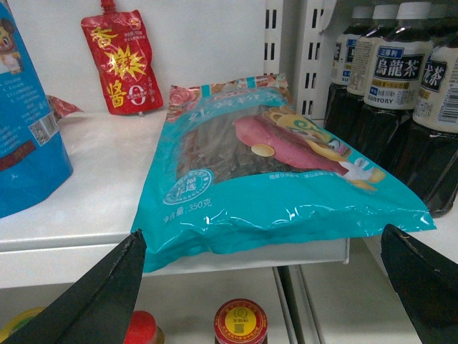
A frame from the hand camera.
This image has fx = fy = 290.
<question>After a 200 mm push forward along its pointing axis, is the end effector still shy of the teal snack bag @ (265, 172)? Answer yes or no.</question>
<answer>no</answer>
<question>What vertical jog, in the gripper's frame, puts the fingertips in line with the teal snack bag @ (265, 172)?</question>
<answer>down 38 mm</answer>
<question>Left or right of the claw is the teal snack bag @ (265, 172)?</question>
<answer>right</answer>
